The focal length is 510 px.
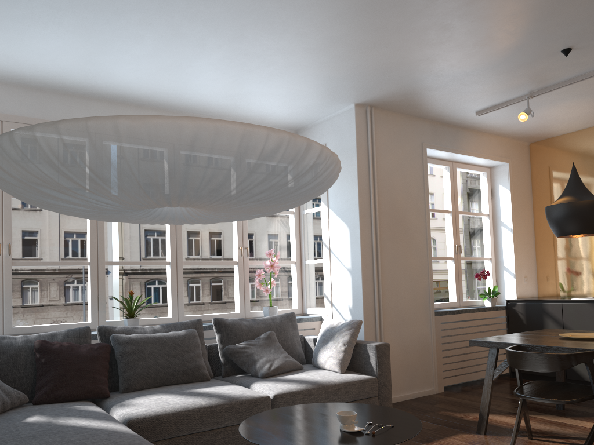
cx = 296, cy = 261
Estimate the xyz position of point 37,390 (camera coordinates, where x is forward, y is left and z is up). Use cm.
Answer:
(322, 163, -82)

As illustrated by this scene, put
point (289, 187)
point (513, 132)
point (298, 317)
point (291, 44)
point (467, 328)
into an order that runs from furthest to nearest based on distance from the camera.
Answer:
point (513, 132) > point (467, 328) > point (298, 317) > point (291, 44) > point (289, 187)

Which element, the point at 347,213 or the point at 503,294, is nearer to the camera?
the point at 347,213

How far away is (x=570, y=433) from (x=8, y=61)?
4.80m

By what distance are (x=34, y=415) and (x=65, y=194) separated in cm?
164

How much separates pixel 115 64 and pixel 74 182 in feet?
7.87

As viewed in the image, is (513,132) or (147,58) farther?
(513,132)

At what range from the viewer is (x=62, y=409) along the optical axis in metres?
3.02

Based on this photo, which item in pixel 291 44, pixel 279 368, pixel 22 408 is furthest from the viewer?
pixel 279 368

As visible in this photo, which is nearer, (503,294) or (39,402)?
(39,402)

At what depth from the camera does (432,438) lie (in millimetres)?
3650

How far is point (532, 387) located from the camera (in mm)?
3380

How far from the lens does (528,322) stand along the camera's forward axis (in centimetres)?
562

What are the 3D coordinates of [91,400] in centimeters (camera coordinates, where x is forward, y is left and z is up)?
(354, 142, -97)

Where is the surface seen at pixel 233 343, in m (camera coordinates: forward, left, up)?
(4.18, 0.52, -0.68)

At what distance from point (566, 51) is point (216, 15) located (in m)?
2.55

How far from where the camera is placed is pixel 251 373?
3927mm

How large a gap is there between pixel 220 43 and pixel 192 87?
83cm

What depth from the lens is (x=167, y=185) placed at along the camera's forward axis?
1.75 m

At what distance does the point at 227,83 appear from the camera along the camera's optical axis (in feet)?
13.7

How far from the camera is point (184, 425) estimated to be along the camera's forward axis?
304cm

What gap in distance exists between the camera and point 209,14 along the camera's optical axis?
3115 millimetres

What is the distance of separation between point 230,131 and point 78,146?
46 centimetres
